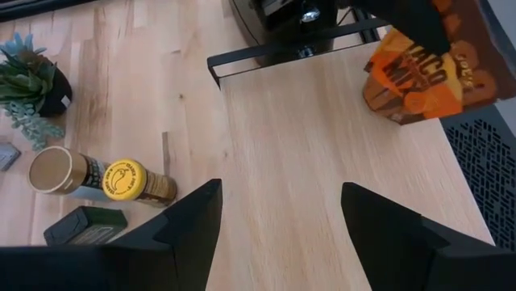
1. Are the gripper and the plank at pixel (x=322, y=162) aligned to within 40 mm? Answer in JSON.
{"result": false}
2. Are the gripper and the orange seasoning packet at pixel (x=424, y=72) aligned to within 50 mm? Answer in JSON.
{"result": false}
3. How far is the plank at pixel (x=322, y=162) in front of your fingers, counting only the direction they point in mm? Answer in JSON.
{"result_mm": 127}
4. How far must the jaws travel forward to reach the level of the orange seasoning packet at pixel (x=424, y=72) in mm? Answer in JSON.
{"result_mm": 83}
